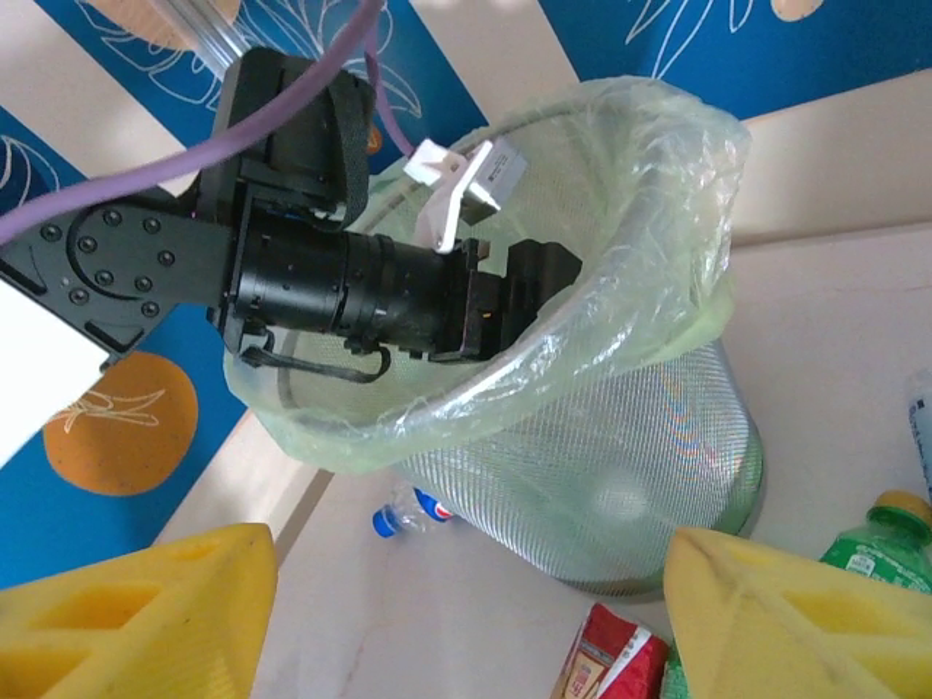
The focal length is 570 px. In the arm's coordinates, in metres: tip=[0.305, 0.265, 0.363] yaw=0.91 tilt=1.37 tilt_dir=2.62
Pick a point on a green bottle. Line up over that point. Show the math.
Green bottle: pixel (884, 549)
Going straight down, the gripper lands: below the image
Error right in the image ≈ 0.077 m
Error up in the image ≈ 0.117 m
Image right, in the arm's axes = (cos(yaw), sin(yaw)) = (cos(0.91), sin(0.91)) = (0.614, 0.790)
Image up, in the arm's axes = (-sin(yaw), cos(yaw)) = (-0.790, 0.614)
Move = error right × image right + error up × image up = 0.077 × (0.614, 0.790) + 0.117 × (-0.790, 0.614) = (-0.045, 0.133) m
Goal = tip + move = (0.305, 0.265) + (-0.045, 0.133) = (0.260, 0.398) m
Length of the move = √((-0.045)² + 0.133²) = 0.140 m
Lined up before moving (within 0.02 m)? 0.140 ≥ 0.02, so no
